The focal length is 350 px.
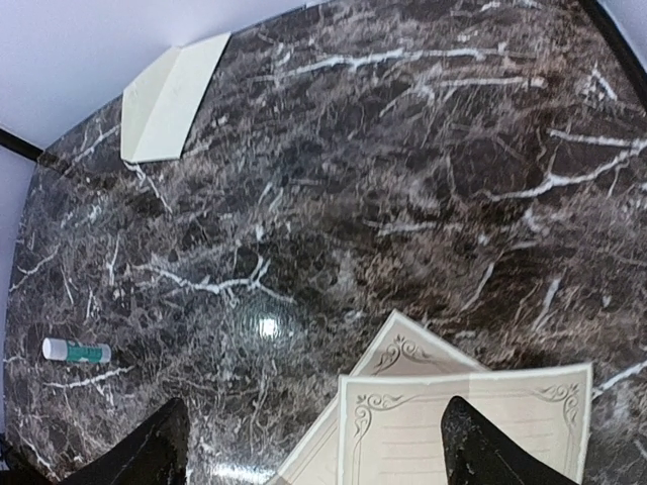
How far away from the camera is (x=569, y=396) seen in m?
0.183

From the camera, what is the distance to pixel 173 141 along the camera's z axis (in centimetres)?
41.7

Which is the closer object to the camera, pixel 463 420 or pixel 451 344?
pixel 463 420

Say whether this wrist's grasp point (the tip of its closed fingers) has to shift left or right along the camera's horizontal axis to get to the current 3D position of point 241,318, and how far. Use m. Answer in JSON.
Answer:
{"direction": "left", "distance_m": 0.067}

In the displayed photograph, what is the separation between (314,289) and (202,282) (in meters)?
0.124

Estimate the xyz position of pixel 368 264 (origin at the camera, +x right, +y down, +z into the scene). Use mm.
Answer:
(43, 17, 275)

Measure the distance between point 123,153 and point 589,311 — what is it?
0.571 m

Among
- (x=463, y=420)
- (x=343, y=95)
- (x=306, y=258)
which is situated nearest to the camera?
(x=463, y=420)

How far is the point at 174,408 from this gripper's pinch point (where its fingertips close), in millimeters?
41

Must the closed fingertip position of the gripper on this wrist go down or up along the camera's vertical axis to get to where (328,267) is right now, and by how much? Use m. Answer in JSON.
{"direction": "up", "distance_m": 0.032}

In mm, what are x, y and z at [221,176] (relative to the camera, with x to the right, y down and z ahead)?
(-101, -73, 366)

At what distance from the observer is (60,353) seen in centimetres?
30.3

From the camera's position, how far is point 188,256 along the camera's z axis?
0.354 meters

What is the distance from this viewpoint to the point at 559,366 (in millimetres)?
195

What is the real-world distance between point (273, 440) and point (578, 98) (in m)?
0.409

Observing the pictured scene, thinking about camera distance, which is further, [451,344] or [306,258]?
[306,258]

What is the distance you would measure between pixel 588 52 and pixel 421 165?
229mm

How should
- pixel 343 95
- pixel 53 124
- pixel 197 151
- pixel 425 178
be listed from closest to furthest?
pixel 425 178 < pixel 343 95 < pixel 197 151 < pixel 53 124

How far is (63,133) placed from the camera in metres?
0.664

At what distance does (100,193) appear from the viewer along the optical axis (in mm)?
471

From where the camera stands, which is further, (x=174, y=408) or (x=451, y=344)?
(x=451, y=344)

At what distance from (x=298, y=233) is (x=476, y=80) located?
223 millimetres

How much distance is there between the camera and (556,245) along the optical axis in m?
0.218

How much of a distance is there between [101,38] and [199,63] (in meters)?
0.203

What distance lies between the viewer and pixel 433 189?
0.885 ft

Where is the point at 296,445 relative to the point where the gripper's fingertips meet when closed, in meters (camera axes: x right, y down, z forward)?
(-0.015, 0.116, 0.161)

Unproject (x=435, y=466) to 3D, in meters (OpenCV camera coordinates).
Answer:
(0.089, 0.163, 0.207)
